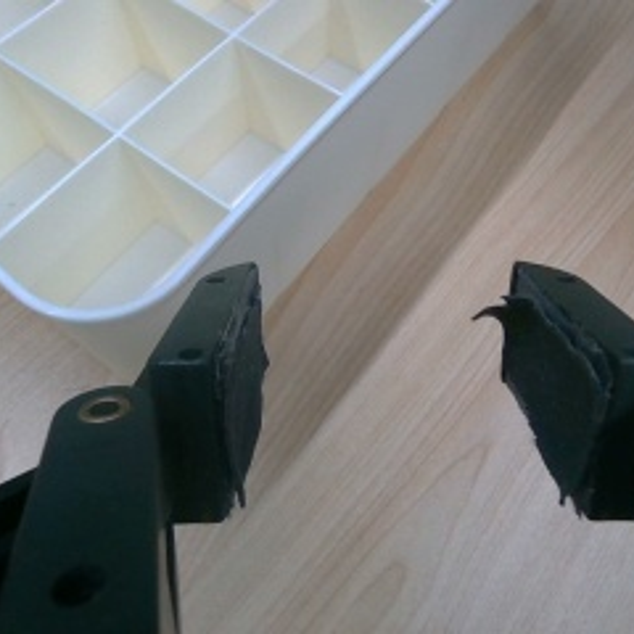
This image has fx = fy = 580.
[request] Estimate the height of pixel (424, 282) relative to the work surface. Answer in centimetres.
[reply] 0.0
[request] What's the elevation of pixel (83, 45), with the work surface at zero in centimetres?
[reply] 3.0
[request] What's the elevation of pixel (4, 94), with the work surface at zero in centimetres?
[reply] 3.4
